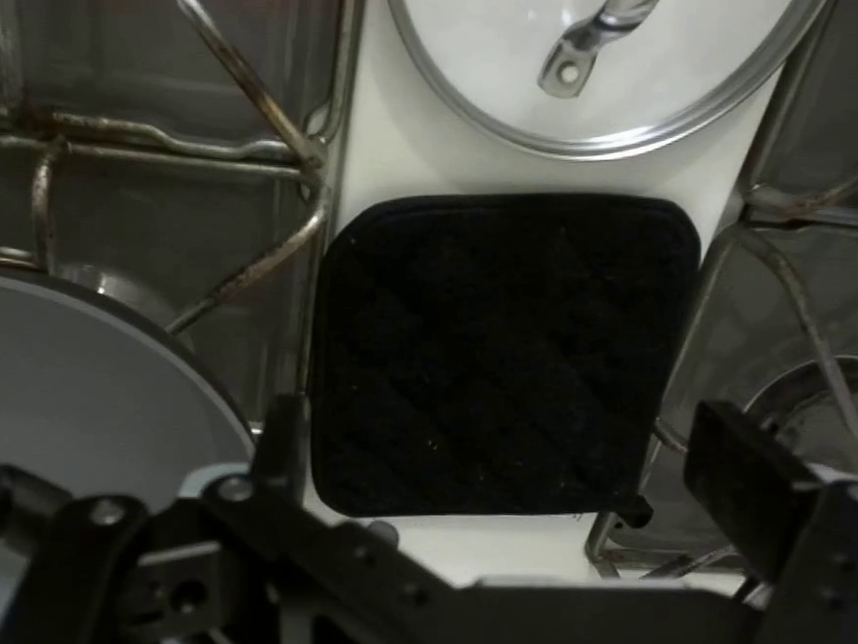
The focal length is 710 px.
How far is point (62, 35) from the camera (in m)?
0.27
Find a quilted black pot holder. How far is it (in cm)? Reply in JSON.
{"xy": [505, 338], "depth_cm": 32.3}
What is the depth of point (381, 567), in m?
0.09
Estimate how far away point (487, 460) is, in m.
0.36
